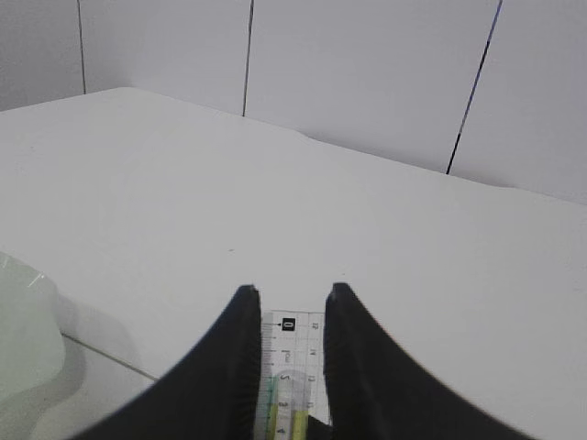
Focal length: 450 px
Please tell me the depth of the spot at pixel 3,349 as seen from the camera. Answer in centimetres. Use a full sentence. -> From where the picture was taken, the spot at pixel 3,349 is about 29.3 cm away.
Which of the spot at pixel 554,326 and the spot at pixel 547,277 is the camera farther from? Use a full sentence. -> Checking the spot at pixel 554,326 against the spot at pixel 547,277, the farther from the camera turns out to be the spot at pixel 547,277.
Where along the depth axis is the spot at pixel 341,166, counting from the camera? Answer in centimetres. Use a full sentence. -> The camera is separated from the spot at pixel 341,166 by 73.2 cm.
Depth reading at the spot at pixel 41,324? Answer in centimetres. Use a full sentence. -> The spot at pixel 41,324 has a depth from the camera of 27.8 cm.
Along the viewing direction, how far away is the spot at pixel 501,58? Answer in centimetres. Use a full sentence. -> The spot at pixel 501,58 is at a depth of 68.7 cm.
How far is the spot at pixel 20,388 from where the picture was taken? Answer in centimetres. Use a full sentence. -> The camera is separated from the spot at pixel 20,388 by 25.5 cm.
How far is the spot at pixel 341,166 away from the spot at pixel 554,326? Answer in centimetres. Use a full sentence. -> Going straight from the spot at pixel 341,166 to the spot at pixel 554,326 covers 39.0 cm.
